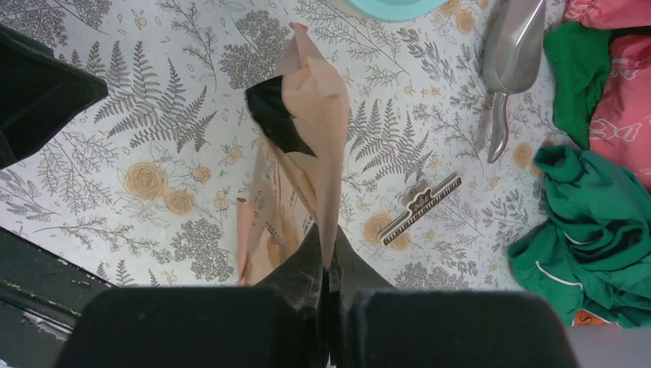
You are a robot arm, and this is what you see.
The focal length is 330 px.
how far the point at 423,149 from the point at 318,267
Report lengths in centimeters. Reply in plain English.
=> Around 39.5 cm.
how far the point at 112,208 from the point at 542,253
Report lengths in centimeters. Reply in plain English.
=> Around 60.8 cm.
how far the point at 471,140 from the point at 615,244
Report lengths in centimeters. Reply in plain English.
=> Around 26.4 cm.
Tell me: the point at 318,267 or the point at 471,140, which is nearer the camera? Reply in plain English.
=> The closer one is the point at 318,267.
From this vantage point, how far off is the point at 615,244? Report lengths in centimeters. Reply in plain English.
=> It's 48.4 cm away.
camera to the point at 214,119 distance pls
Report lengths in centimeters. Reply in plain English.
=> Its depth is about 36.3 cm.
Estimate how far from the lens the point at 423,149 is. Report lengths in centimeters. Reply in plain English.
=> 45.6 cm, roughly.
